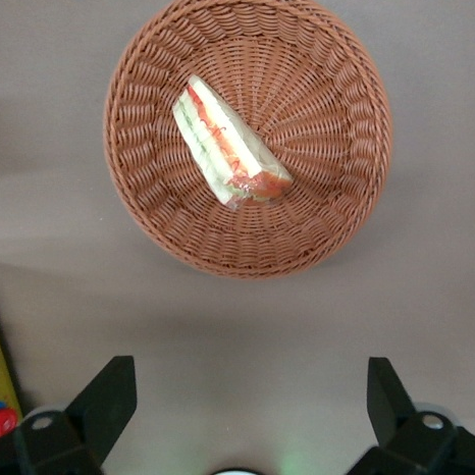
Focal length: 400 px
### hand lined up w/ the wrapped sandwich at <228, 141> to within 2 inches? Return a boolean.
false

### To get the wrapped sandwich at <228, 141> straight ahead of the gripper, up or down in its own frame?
up

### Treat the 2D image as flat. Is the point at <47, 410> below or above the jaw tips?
below

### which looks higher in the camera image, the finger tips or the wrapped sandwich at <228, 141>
the wrapped sandwich at <228, 141>

